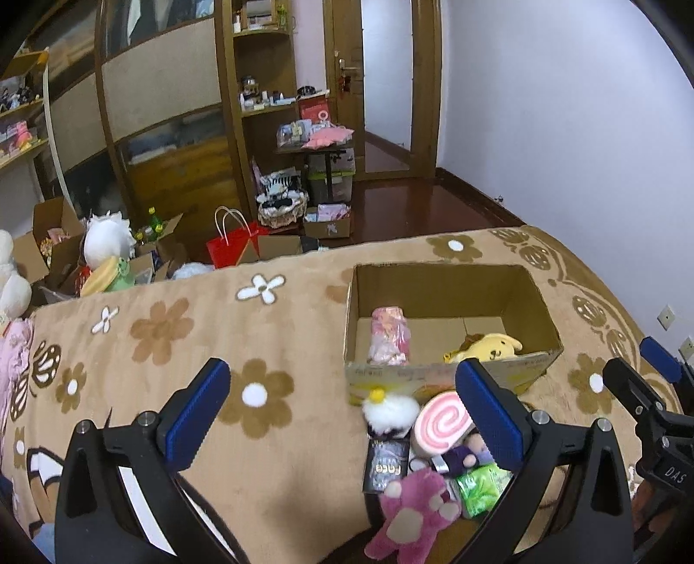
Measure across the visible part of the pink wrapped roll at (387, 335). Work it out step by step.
Actual size ≈ 5.1 cm
Opposite edges: (371, 334), (410, 337)
Apparent size = √((410 - 371)² + (337 - 334)²) = 39 px
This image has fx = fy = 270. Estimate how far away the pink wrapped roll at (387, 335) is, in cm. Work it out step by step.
Depth = focal length × actual size / apparent size = 270 × 5.1 / 39 = 35.3 cm
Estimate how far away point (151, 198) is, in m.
1.188
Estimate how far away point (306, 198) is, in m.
1.429
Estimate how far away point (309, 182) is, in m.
1.590
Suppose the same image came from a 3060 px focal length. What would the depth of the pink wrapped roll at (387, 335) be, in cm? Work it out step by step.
Depth = focal length × actual size / apparent size = 3060 × 5.1 / 39 = 400.2 cm
